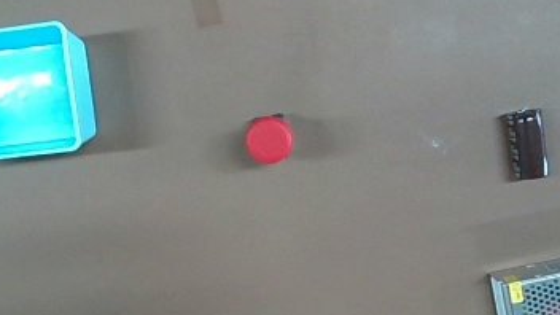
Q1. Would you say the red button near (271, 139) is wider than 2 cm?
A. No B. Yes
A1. B

